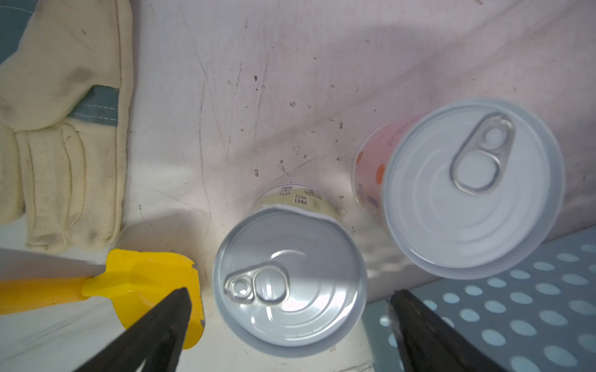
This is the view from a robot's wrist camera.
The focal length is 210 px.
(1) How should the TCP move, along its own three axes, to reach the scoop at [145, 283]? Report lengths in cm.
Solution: left by 11.7 cm; down by 5.3 cm; forward by 5.2 cm
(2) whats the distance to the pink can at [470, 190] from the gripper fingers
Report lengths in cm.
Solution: 9.2 cm
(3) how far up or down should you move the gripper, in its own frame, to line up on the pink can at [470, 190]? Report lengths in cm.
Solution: up by 4.4 cm
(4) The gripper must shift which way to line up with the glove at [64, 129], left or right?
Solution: left
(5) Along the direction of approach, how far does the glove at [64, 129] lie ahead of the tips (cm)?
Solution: 8.3 cm
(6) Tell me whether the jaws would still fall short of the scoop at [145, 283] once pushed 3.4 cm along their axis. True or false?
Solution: true
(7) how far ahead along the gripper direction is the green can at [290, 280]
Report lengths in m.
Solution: 0.009 m
